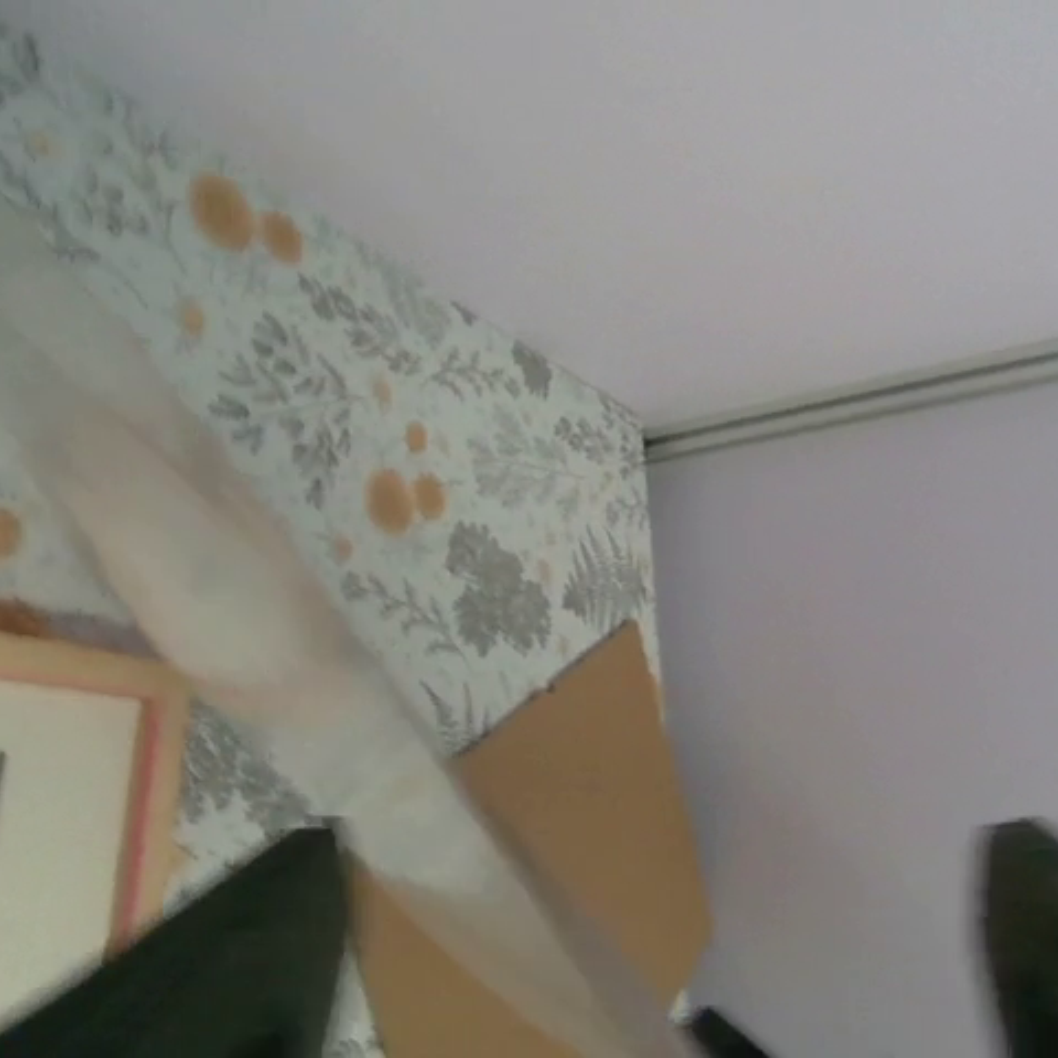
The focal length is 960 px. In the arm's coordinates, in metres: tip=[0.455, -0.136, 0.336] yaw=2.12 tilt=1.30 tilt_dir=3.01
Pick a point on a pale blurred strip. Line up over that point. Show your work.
Pale blurred strip: pixel (212, 574)
Spot straight below the gripper: left of the image
Gap right in the image: about 0.196 m
Gap up in the image: about 0.153 m
Image right, in the arm's axes = (cos(yaw), sin(yaw)) = (cos(2.12), sin(2.12)) = (-0.522, 0.853)
Image up, in the arm's axes = (-sin(yaw), cos(yaw)) = (-0.853, -0.522)
Move = gap right * image right + gap up * image up = 0.196 * (-0.522, 0.853) + 0.153 * (-0.853, -0.522) = (-0.233, 0.087) m
Goal = tip + move = (0.455, -0.136) + (-0.233, 0.087) = (0.222, -0.049) m
Distance to move = sqrt((-0.233)^2 + 0.087^2) = 0.249 m
Lined up to begin with (within 0.02 m)? 0.249 >= 0.02, so no
